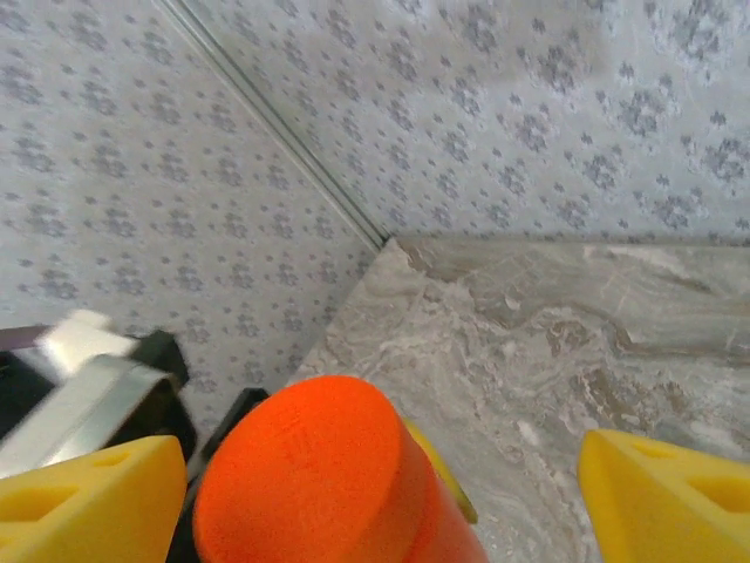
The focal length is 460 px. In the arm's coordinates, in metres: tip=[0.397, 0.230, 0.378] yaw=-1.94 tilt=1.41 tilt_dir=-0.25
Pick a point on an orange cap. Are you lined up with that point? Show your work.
Orange cap: pixel (321, 475)
Where the gripper would land if lowered straight down: (381, 455)
Offset right in the image ≈ -0.012 m
Offset up in the image ≈ -0.003 m
Image right, in the arm's axes = (cos(yaw), sin(yaw)) = (cos(-1.94), sin(-1.94)) = (-0.361, -0.933)
Image up, in the arm's axes = (-sin(yaw), cos(yaw)) = (0.933, -0.361)
Move = offset right × image right + offset up × image up = -0.012 × (-0.361, -0.933) + (-0.003) × (0.933, -0.361) = (0.002, 0.012) m
Goal = tip + move = (0.397, 0.230) + (0.002, 0.012) = (0.399, 0.242) m
Length of the move = √(0.002² + 0.012²) = 0.012 m
Lined up (within 0.02 m)? 0.012 < 0.02, so yes
